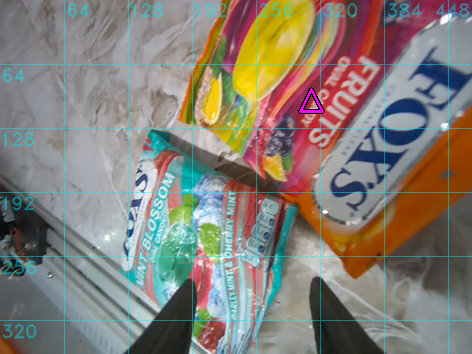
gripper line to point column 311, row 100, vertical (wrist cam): Up 7 cm
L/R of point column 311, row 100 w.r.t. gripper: Right
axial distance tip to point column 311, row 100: 5 cm
